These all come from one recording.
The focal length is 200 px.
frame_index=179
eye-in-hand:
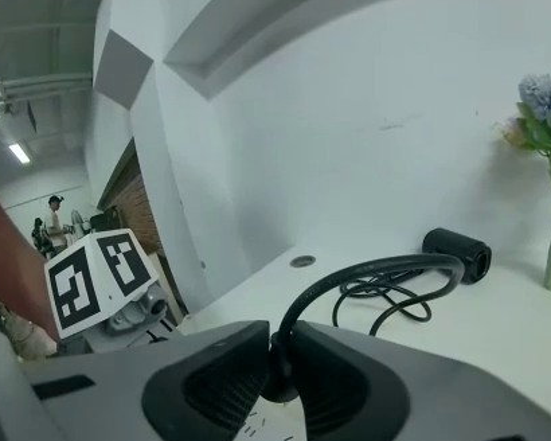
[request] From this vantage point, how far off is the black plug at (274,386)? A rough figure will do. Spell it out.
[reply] ten centimetres
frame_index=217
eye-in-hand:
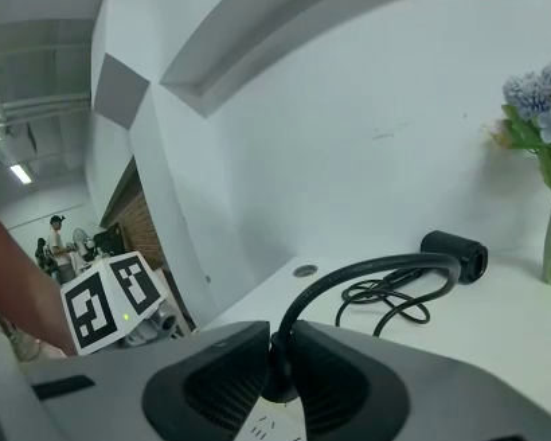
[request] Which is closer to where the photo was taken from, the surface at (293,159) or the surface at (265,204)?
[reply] the surface at (293,159)
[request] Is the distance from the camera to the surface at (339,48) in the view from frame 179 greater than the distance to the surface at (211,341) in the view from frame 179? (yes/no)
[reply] yes
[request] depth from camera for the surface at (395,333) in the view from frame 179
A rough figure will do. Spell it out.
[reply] twenty-three centimetres
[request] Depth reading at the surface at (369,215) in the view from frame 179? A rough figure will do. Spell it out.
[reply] forty-seven centimetres
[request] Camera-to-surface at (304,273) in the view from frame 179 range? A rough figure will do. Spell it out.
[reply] forty-seven centimetres
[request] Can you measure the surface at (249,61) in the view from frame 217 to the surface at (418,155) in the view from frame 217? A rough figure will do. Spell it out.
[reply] fifty-seven centimetres
